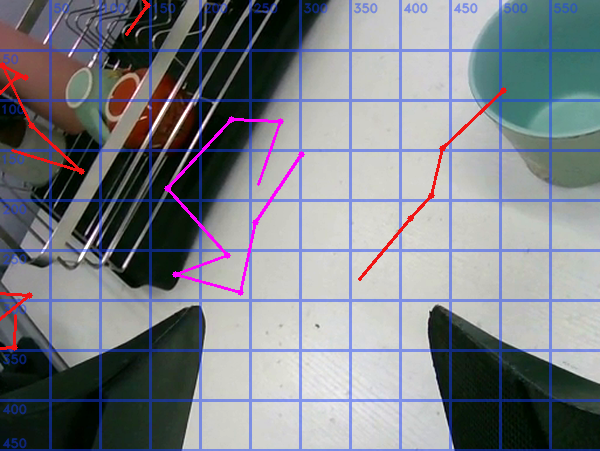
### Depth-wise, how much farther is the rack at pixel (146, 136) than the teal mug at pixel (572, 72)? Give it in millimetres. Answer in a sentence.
From the camera, the rack at pixel (146, 136) is more distant than the teal mug at pixel (572, 72) by 126 mm.

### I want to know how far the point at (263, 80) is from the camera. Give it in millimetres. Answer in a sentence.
The point at (263, 80) lies at roughly 482 mm from the camera.

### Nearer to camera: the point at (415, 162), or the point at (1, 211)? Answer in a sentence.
Of the point at (415, 162) and the point at (1, 211), the lower depth value goes to the point at (415, 162).

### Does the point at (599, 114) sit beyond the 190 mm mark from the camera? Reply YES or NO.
YES

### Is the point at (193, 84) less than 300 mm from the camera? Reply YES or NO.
NO

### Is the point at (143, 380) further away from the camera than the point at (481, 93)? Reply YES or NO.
NO

